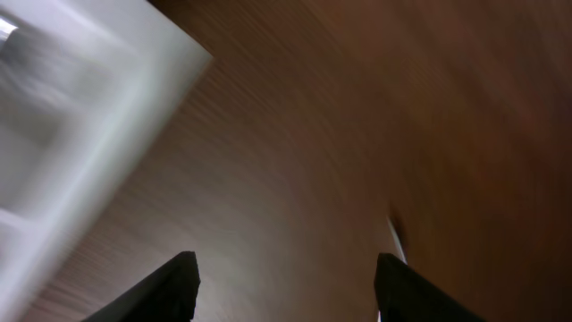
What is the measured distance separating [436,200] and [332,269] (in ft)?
0.33

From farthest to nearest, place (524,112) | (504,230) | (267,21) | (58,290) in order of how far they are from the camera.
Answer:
(504,230), (524,112), (58,290), (267,21)

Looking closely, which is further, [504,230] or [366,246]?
[504,230]

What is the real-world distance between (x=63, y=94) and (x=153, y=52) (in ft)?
0.18

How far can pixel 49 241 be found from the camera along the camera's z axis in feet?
0.62

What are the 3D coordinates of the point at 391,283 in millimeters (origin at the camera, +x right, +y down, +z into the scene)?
(30, 34, 79)

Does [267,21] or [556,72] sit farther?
[556,72]

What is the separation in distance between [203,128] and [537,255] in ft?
1.06

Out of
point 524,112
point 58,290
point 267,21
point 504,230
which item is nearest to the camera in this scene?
point 267,21

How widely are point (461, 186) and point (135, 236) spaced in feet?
0.82

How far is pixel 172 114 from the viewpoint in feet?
0.59

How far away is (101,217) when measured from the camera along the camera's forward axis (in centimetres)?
19.1

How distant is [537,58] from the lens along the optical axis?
0.695 ft

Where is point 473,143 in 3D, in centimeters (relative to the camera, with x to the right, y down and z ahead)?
(14.8, -1.3, 22.4)

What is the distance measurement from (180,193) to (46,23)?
0.391 feet

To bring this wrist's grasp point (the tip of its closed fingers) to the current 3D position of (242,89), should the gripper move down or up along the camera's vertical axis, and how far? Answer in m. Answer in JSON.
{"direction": "up", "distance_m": 0.079}

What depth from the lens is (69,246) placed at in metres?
0.19

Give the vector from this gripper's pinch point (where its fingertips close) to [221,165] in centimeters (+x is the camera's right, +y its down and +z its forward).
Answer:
(-4.1, -3.1, 10.0)

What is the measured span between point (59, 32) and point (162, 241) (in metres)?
0.14

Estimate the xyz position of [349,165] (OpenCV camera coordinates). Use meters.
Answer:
(0.048, 0.004, 0.211)

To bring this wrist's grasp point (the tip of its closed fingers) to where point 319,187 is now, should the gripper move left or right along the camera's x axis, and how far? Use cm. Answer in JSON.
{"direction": "right", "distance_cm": 2.6}

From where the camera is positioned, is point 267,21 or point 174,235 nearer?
point 267,21

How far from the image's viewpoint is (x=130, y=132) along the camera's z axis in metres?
0.18

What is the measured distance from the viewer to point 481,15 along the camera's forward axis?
19.5 cm

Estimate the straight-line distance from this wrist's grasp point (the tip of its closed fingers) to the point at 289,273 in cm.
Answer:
14.5

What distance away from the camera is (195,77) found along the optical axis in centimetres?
17.6

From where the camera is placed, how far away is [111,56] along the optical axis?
16.3 cm
